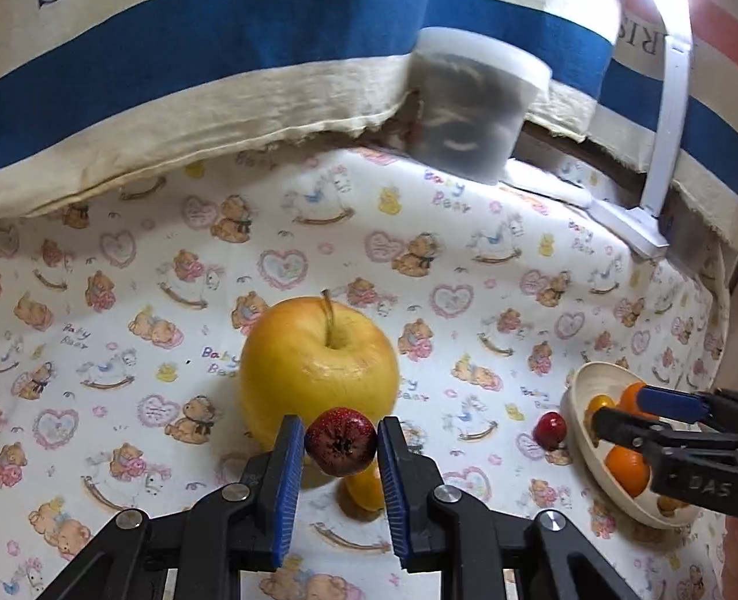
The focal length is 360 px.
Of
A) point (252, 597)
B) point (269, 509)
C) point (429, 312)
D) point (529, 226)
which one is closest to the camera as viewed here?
point (269, 509)

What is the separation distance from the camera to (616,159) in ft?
1.06

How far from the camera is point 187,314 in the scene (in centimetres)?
24.7

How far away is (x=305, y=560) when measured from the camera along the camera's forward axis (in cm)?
13.5

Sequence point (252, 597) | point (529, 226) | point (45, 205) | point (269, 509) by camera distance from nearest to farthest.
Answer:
point (269, 509) → point (252, 597) → point (45, 205) → point (529, 226)

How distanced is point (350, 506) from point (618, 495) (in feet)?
0.63

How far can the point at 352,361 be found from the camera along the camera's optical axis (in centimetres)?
16.5

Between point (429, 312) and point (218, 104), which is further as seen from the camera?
point (429, 312)

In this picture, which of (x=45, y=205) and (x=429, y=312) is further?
(x=429, y=312)

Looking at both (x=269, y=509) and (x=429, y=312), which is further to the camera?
(x=429, y=312)

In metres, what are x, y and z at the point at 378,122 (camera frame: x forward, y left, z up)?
(0.212, -0.008, 0.117)

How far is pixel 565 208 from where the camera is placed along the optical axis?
276mm

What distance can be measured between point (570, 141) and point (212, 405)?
1.448 feet

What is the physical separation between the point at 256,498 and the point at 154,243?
0.22 meters

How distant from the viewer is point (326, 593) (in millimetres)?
123

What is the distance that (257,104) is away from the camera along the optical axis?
16.2 cm

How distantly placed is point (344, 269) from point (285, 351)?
11.3 cm

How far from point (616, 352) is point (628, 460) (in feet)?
0.59

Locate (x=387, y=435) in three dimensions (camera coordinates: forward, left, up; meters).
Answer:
(0.106, -0.006, -0.042)

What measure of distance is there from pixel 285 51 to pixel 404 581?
28.0 cm

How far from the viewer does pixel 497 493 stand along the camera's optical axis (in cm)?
19.2

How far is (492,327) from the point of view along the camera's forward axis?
0.967 ft

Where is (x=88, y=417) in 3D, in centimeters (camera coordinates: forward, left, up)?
(16.0, 17.3, -6.9)
